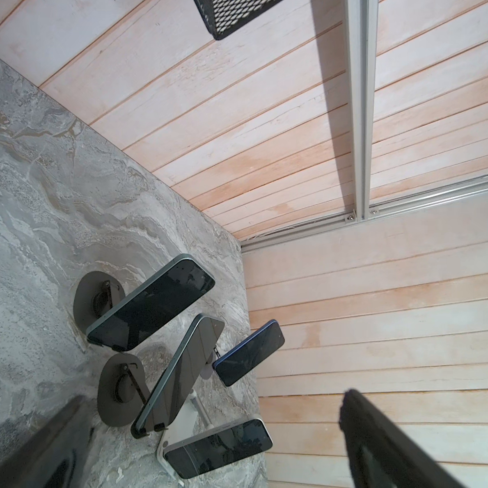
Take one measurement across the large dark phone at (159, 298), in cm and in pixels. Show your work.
Actual size ≈ 14.7 cm
Edge pixels: (101, 345), (201, 266)
Size in the image = √((201 - 101)² + (345 - 266)²) = 127 px
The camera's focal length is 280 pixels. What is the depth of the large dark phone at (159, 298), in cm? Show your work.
Depth = focal length × actual size / size in the image = 280 × 14.7 / 127 = 32.4 cm
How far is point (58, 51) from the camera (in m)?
0.331
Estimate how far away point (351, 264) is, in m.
0.817
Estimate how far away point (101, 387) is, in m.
0.340
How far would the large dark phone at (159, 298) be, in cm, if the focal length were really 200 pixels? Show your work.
Depth = focal length × actual size / size in the image = 200 × 14.7 / 127 = 23.1 cm
